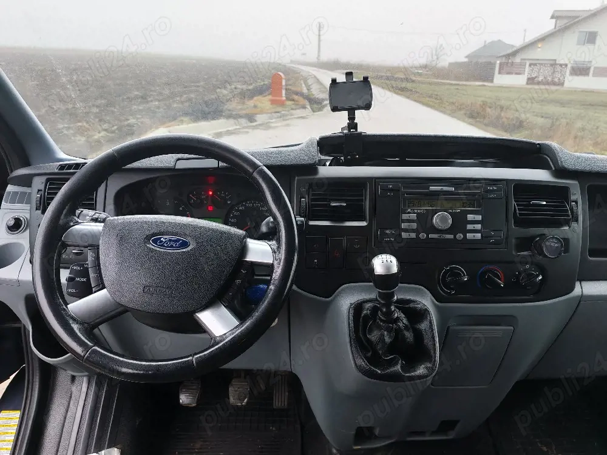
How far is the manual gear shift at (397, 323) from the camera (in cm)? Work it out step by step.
Opposite edges: (391, 254), (391, 381)
Physical size ≈ 19.6 cm
Size in the image = 381 - 254 = 127 px
Focal length ≈ 470 px
Depth = focal length · physical size / size in the image = 470 · 19.6 / 127 = 72.5 cm
